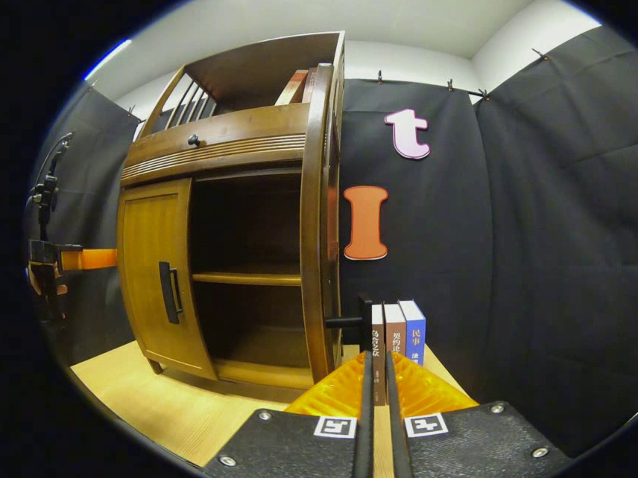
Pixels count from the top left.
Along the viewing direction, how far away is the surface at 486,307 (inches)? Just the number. 31.5
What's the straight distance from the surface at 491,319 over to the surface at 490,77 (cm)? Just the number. 189.5
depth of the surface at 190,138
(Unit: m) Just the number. 0.417
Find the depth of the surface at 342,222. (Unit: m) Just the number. 0.939
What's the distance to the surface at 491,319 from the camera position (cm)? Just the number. 77.8
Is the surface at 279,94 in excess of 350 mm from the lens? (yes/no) Yes.
